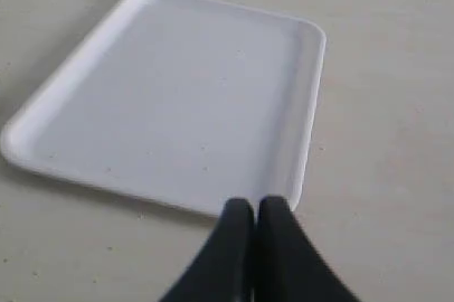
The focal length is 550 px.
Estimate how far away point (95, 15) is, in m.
0.503
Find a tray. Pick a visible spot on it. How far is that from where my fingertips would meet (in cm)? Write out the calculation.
Where the fingertips would meet: at (257, 236), depth ≈ 12.0 cm
Tray: at (179, 106), depth ≈ 41.6 cm
Ahead = object depth − fingertip depth = 41.6 − 12.0 = 29.6 cm
Right of the fingertips ≈ -6.1 cm
Down from the fingertips ≈ -1.9 cm
Distance = √(ahead² + right² + down²) = √(29.6² + (-6.1)² + (-1.9)²) = 30.3 cm
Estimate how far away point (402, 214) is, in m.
0.362
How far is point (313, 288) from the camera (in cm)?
8.2
